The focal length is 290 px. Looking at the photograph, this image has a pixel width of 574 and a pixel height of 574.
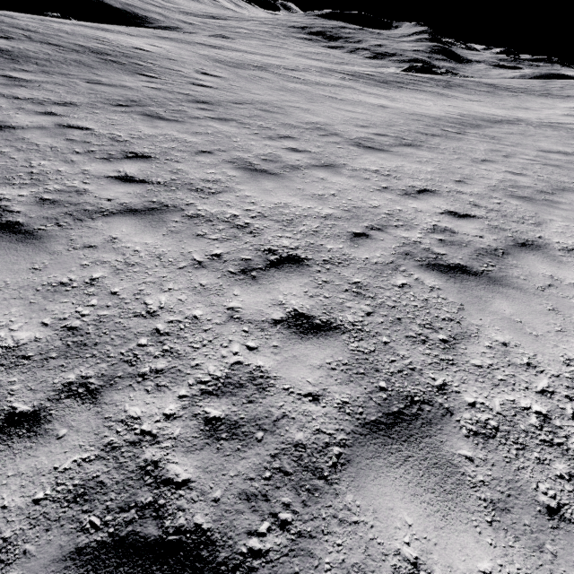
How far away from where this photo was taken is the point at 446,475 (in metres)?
1.98

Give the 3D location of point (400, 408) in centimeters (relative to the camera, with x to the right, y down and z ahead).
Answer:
(92, 99, 233)

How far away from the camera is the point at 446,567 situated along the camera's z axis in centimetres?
162

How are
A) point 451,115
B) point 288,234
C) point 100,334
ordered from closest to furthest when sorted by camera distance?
point 100,334 < point 288,234 < point 451,115

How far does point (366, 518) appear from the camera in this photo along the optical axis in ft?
5.80

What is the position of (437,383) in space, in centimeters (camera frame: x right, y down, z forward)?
(133, 85, 254)

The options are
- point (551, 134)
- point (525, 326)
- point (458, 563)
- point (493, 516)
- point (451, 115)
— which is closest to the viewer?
point (458, 563)

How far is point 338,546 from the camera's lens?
166cm

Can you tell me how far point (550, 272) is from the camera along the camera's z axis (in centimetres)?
403

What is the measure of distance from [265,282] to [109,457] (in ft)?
6.72

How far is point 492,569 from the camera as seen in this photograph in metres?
1.63

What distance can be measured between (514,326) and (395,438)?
2073 millimetres

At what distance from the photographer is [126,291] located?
2.96 meters

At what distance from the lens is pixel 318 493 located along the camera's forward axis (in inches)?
72.4

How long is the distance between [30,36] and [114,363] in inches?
767

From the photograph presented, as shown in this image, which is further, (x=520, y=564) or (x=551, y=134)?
(x=551, y=134)

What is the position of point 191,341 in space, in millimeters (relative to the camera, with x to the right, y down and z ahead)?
(-863, 490, 2592)

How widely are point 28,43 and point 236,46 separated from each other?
61.1m

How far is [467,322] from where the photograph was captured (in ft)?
10.3

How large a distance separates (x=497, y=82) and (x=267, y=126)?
4923cm

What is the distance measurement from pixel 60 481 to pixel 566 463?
341 cm

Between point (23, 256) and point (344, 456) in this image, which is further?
point (23, 256)

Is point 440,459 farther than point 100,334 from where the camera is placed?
No
